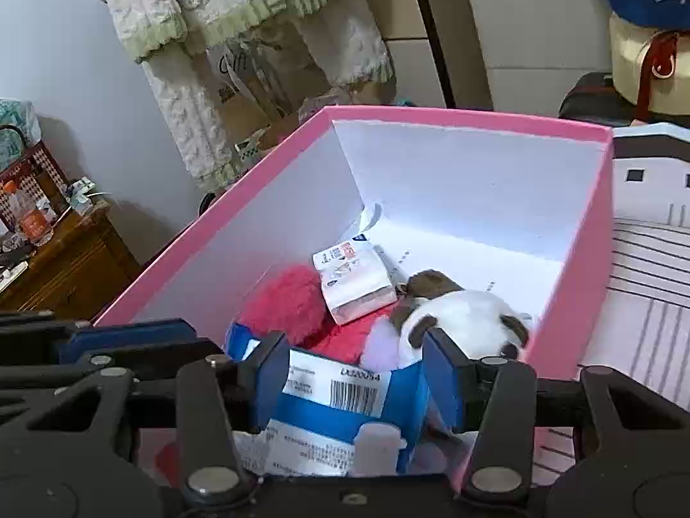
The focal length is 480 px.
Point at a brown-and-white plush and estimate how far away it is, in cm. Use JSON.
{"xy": [462, 314], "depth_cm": 21.4}
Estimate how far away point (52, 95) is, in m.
1.199
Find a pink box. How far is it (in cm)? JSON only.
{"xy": [584, 251], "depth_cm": 19.2}
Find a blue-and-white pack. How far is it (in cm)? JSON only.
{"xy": [340, 398], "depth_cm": 21.0}
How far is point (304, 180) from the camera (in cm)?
34.3
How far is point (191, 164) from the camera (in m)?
1.013
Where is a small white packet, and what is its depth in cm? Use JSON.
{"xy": [352, 280], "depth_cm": 30.4}
